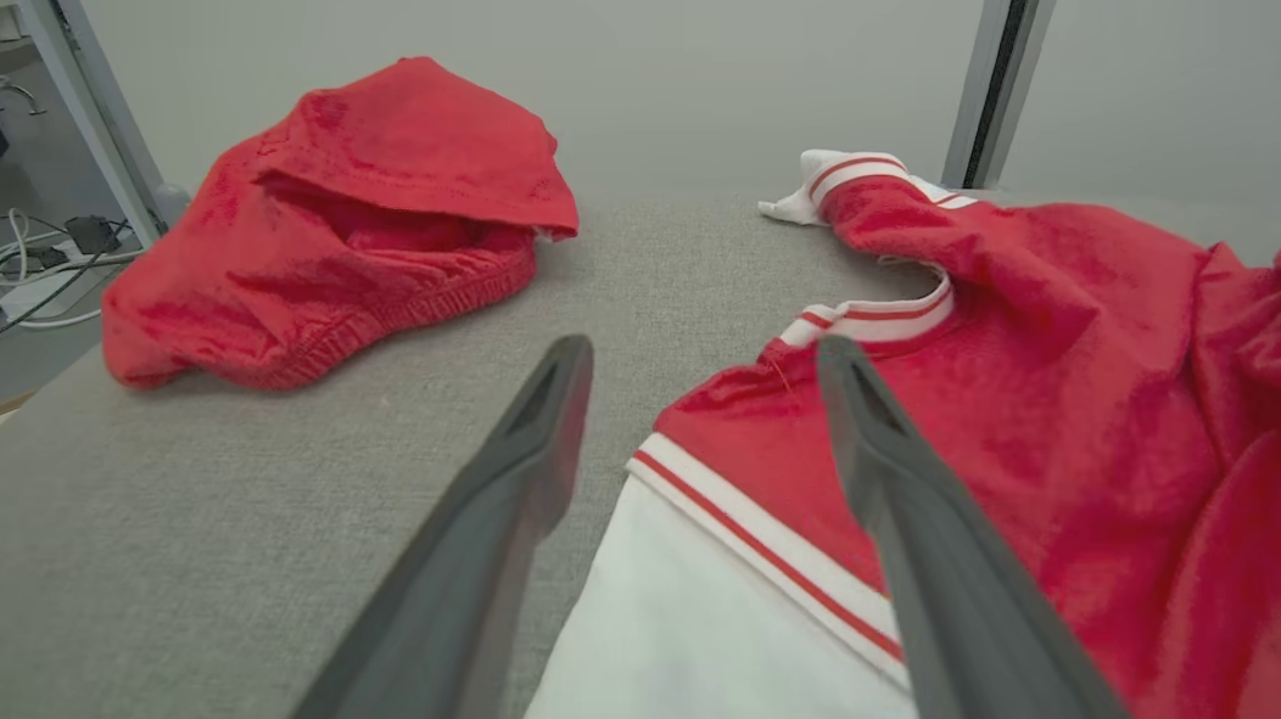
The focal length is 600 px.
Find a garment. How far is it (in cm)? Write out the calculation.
Location: (359, 228)
Endpoints: (104, 326), (548, 134)
Apparent size = √((548 - 104)² + (326 - 134)²) = 484 px
Physical size ≈ 20.6 cm
Depth = focal length · physical size / apparent size = 600 · 20.6 / 484 = 25.5 cm
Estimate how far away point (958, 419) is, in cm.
20.9
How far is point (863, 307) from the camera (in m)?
0.231
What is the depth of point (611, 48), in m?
0.634
